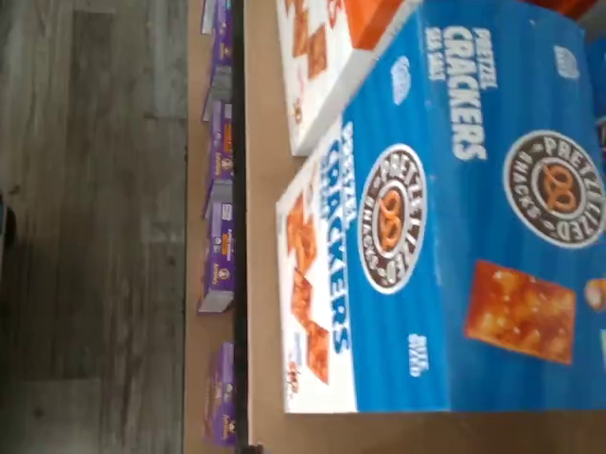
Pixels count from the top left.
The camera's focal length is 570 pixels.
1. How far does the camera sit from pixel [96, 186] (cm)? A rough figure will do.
110
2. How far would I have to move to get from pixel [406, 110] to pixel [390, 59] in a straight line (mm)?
28
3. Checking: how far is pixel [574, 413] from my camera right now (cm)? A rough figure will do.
40
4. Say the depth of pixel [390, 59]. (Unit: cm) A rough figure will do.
22
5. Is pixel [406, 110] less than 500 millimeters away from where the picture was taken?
yes
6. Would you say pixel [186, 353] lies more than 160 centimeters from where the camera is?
no
